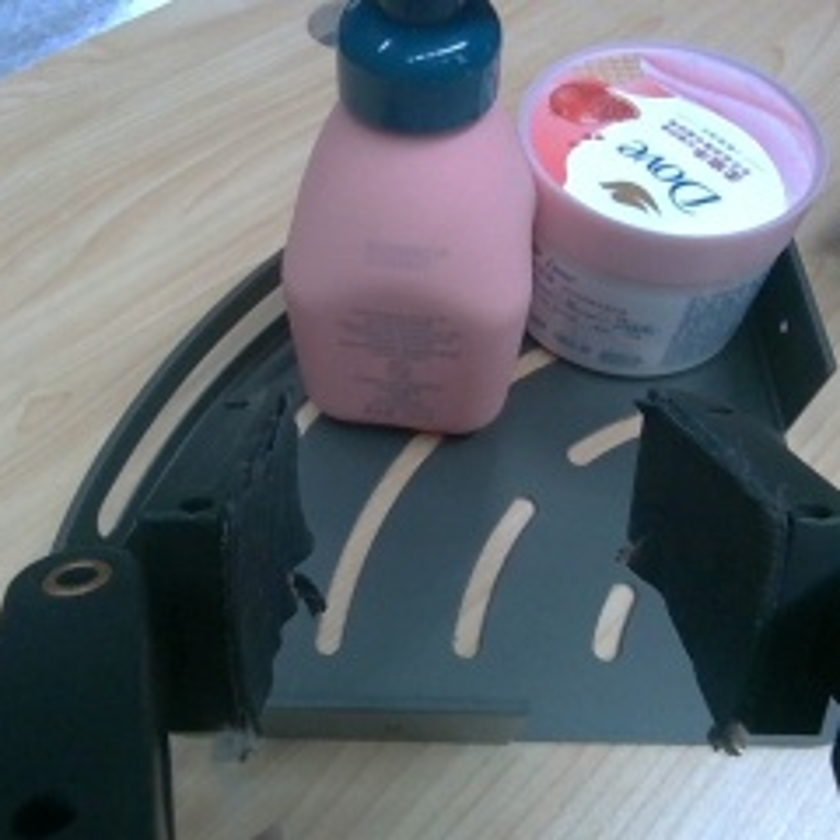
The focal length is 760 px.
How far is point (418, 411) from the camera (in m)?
0.242
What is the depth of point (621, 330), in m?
0.251
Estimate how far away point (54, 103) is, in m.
0.362
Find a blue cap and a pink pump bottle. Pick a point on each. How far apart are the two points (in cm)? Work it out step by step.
Blue cap: at (418, 43), depth ≈ 16.0 cm
Pink pump bottle: at (407, 267), depth ≈ 19.0 cm
Difference across the image ≈ 4.1 cm
Depth difference = 19.0 - 16.0 = 3.0 cm
Straight-line distance = √(difference across the image² + depth difference²) = √(4.1² + 3.0²) = 5.1 cm
